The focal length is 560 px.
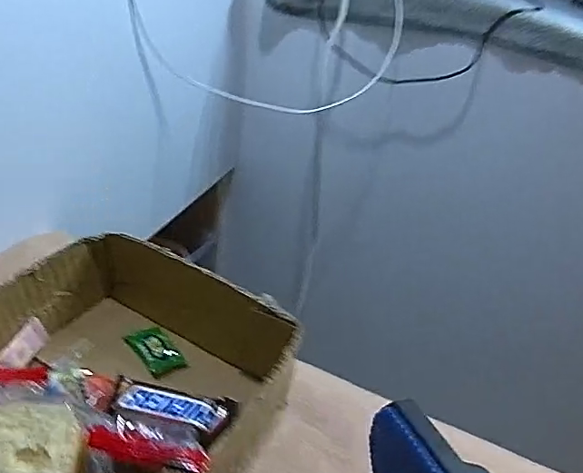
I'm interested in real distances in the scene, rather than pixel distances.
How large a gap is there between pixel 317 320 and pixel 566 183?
453 mm

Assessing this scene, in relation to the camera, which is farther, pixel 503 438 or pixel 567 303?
pixel 503 438

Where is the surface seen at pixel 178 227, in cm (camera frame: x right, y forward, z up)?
(-17.6, 86.3, 1.4)

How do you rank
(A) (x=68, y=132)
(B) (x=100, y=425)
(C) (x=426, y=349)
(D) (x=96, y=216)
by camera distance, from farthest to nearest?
(C) (x=426, y=349) > (D) (x=96, y=216) > (A) (x=68, y=132) > (B) (x=100, y=425)

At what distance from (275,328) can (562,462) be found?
74.3 cm

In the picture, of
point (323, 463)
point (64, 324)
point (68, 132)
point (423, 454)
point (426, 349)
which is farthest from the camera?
point (426, 349)

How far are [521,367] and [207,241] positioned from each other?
1.747 ft

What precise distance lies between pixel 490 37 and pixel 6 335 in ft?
1.876

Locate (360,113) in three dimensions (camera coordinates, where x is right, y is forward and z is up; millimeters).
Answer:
(92, 707, 156)

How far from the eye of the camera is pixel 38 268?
0.332m

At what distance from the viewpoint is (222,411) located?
31.4 centimetres

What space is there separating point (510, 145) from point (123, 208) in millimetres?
465

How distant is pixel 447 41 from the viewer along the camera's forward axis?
2.012 ft

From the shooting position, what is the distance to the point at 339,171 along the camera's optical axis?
0.762m

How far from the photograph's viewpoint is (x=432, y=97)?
65.7cm

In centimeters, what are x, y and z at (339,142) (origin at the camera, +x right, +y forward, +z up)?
(6.6, 74.2, 12.3)

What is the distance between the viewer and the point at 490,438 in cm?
84.6

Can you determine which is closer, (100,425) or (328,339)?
(100,425)

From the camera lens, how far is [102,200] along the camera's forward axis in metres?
0.559

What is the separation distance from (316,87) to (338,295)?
32.0 cm

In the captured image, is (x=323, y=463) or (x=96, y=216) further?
(x=96, y=216)

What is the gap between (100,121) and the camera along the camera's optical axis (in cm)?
51.3

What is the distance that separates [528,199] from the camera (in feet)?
2.160
